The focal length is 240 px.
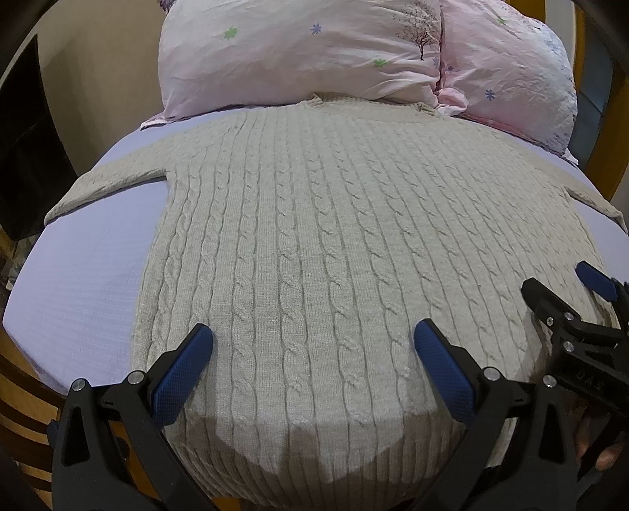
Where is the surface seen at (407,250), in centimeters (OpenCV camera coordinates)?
(5.7, -0.4, 14.0)

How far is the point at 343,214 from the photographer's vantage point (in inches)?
6.29

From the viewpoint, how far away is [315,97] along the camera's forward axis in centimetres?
32.2

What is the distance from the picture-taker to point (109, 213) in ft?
0.599

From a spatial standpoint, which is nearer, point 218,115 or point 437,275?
point 437,275

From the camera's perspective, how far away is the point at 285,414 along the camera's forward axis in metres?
0.086

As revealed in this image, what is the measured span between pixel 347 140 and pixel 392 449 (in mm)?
261

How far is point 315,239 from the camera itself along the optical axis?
0.479 feet

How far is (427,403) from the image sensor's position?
0.085m

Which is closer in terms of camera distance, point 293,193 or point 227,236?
point 227,236

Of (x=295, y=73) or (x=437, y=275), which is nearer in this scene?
(x=437, y=275)

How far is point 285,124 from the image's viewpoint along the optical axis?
0.883 feet

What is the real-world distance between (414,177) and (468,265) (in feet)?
0.317

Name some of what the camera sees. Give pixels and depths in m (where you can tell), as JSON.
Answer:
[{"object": "lavender-sheeted bed", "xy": [87, 275]}, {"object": "pink floral pillows", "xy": [299, 55], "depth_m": 0.268}]

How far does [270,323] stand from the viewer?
0.113m

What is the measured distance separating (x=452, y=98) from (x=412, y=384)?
470mm

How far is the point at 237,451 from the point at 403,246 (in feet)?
0.466

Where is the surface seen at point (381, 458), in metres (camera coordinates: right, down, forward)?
(0.028, 0.084, 0.071)
